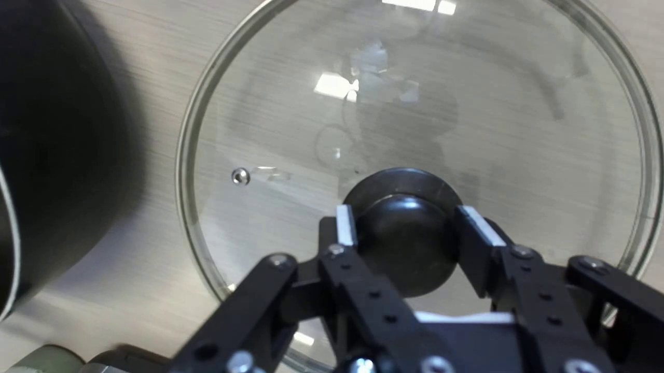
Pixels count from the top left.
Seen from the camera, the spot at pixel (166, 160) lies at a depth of 27 centimetres.
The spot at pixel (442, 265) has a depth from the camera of 16 centimetres.
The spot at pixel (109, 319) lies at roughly 36 centimetres from the camera.
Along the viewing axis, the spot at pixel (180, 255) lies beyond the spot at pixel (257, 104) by 7 centimetres.
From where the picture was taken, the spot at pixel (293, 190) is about 26 centimetres away.
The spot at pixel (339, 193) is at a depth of 25 centimetres.
